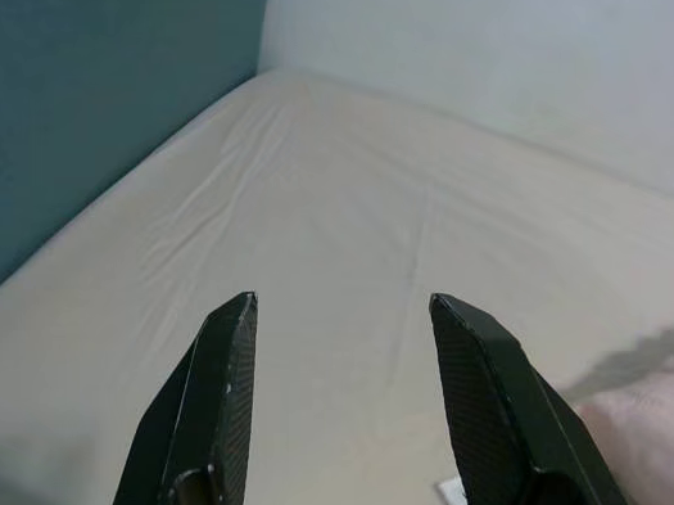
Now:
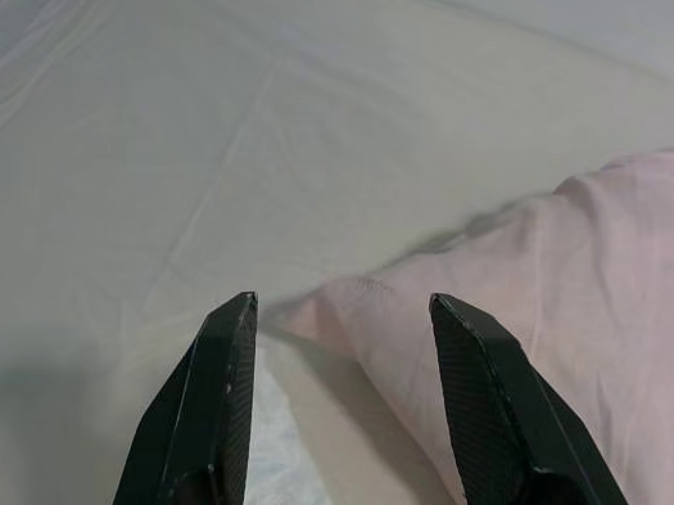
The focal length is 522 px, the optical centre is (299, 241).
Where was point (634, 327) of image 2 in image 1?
out of view
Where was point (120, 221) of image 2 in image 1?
[344, 334]
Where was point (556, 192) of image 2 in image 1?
out of view
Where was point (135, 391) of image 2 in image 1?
[409, 494]
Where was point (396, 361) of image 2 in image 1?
out of view
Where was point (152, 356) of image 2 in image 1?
[413, 462]
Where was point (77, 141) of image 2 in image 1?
[285, 258]
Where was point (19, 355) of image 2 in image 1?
[297, 455]
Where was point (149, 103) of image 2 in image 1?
[335, 227]
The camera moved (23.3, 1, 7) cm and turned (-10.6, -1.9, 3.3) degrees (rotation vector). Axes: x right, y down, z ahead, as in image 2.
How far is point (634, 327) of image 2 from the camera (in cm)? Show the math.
Same point in image 1: out of view, so can't triangulate
Depth ≈ 26.8 cm
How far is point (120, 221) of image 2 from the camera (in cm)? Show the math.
Same point in image 1: (344, 334)
Lens distortion: small
With the camera's turn undone = (344, 334) rotated by (10.6, 1.9, -3.3) degrees = (363, 233)
Shift in x = 363 − 120 = 243 px
Pixels from centre = 363 − 299 = 64 px
Depth = (focal length × move right − pixels from centre × move ahead) ÷ shift = (522 × 23.3 − 64 × 7) ÷ 243 = (12162.6 − 448) ÷ 243 = 11714.6 ÷ 243 = 48.2 cm
